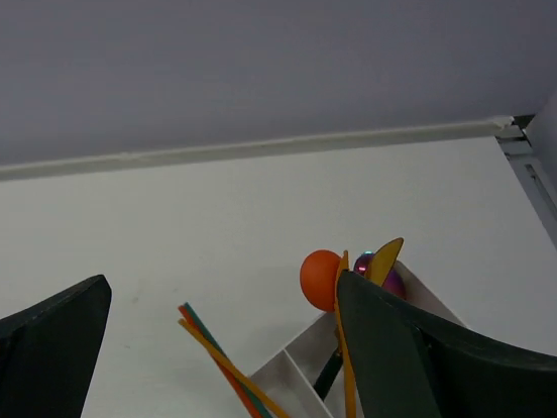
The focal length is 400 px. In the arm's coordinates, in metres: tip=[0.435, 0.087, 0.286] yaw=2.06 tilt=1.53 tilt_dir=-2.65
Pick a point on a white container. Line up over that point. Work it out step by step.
White container: pixel (294, 375)
Spot straight below the gripper: (263, 407)
Gap right in the picture ~ 0.025 m
Gap up in the picture ~ 0.023 m
Picture right, in the arm's axes = (cos(yaw), sin(yaw)) = (cos(2.06), sin(2.06)) = (-0.470, 0.883)
Picture up, in the arm's axes = (-sin(yaw), cos(yaw)) = (-0.883, -0.470)
Move = gap right * picture right + gap up * picture up = 0.025 * (-0.470, 0.883) + 0.023 * (-0.883, -0.470) = (-0.032, 0.011) m
Goal = tip + move = (0.435, 0.087) + (-0.032, 0.011) = (0.403, 0.098) m
Distance to move = sqrt((-0.032)**2 + 0.011**2) = 0.034 m
Lined up to begin with (within 0.02 m)? 0.034 >= 0.02, so no
